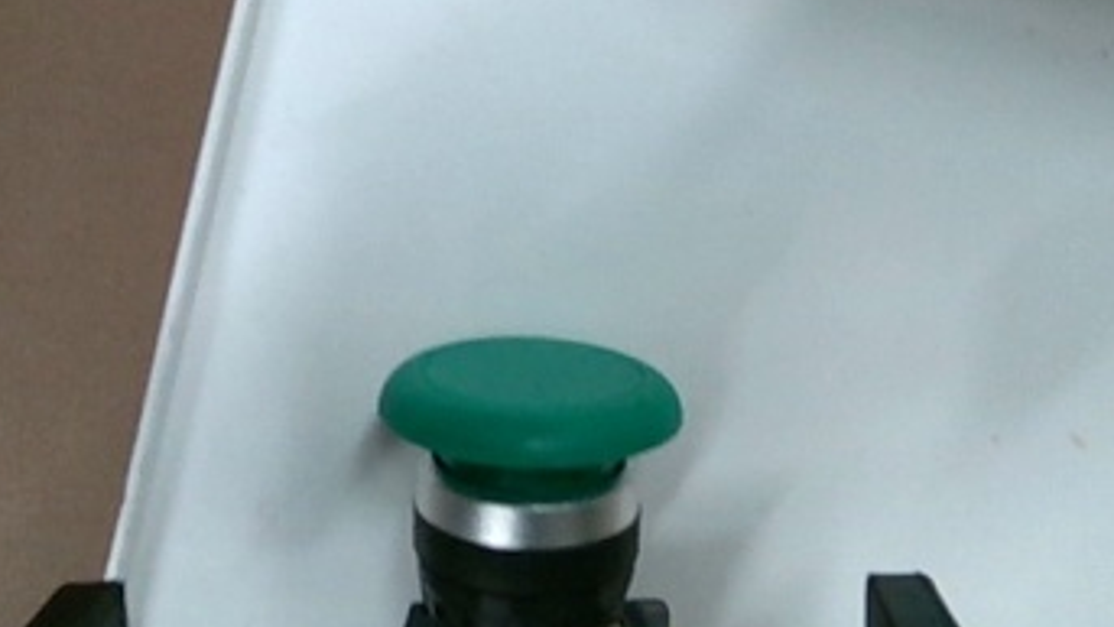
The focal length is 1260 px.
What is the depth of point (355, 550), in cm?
18.7
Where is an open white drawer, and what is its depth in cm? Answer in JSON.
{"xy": [228, 170], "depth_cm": 18.0}
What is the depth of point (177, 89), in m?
0.26
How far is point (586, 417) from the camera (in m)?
0.16
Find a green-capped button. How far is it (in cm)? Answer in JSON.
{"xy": [527, 404], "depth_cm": 15.7}
